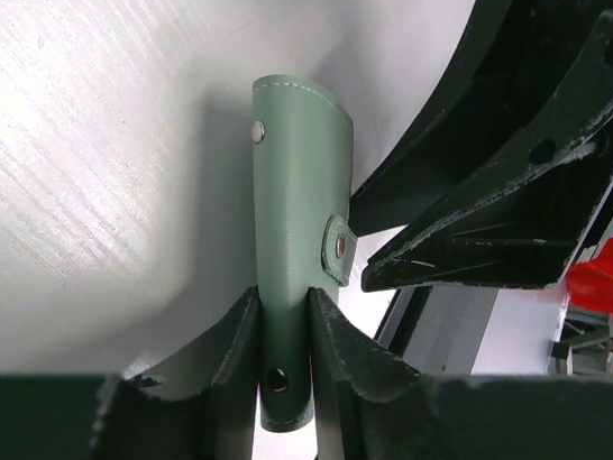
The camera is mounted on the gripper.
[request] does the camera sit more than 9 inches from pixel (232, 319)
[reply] no
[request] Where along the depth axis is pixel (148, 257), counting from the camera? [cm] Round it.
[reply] approximately 13 centimeters
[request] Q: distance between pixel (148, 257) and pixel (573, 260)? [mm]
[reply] approximately 170 millimeters
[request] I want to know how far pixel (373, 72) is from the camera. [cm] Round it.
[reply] approximately 22 centimeters
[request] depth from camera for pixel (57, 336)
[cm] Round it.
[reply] approximately 11 centimeters
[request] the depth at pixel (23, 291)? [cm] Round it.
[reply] approximately 10 centimeters
